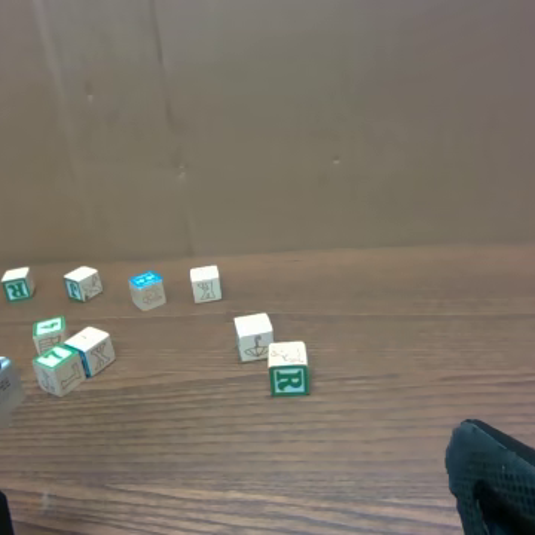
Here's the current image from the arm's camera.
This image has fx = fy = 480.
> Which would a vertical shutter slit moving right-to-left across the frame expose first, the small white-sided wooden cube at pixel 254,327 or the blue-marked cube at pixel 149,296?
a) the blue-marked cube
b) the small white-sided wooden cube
b
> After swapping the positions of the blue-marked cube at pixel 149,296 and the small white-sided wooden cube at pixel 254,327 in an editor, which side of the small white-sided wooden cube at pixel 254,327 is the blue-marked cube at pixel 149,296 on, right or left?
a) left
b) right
b
